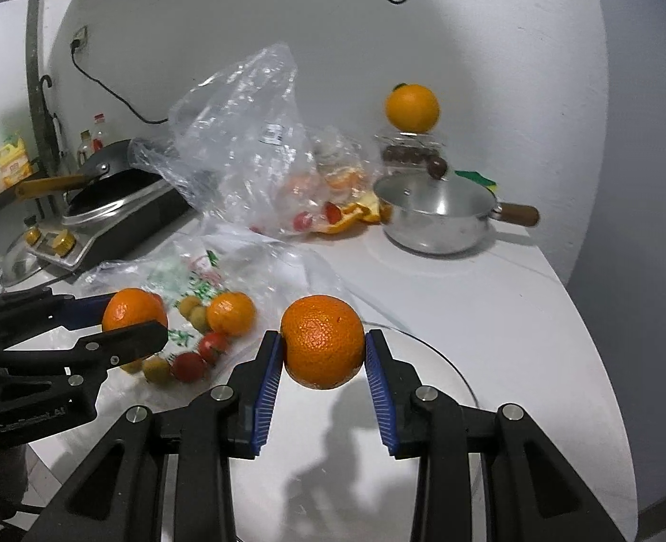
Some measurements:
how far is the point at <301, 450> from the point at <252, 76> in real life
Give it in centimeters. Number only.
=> 41.4
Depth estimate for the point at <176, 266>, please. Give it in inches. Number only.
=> 12.8
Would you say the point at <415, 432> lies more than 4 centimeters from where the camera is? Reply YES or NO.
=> YES
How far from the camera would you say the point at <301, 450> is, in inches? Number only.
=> 6.5
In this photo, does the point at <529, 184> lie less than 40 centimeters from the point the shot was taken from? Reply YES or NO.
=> NO
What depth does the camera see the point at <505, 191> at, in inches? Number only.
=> 22.4
